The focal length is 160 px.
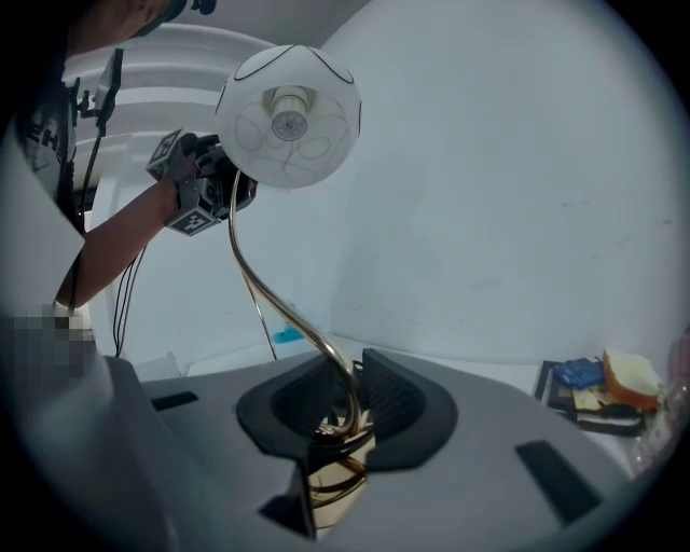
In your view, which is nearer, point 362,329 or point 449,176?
point 449,176

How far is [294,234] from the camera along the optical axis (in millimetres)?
837

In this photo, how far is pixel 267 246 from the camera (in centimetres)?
78.6

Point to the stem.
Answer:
(297, 321)

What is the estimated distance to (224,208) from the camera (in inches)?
7.84

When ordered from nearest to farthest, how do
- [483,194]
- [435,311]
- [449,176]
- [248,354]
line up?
1. [483,194]
2. [449,176]
3. [435,311]
4. [248,354]

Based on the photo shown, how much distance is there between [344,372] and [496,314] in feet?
1.201

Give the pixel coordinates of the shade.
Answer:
[289,116]

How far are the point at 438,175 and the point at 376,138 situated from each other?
245 millimetres

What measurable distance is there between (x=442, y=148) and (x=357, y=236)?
356 mm

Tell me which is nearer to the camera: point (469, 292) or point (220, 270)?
point (469, 292)

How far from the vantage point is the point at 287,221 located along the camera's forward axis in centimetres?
86.9

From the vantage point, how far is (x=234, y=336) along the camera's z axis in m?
0.630

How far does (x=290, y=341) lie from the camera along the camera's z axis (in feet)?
2.220

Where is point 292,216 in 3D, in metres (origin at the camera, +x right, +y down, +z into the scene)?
(-0.301, -0.309, 0.837)

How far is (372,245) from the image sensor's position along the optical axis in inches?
19.75

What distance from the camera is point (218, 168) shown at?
17.3 cm

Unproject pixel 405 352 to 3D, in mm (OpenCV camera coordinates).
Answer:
(176, 241, 450)

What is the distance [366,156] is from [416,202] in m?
0.243
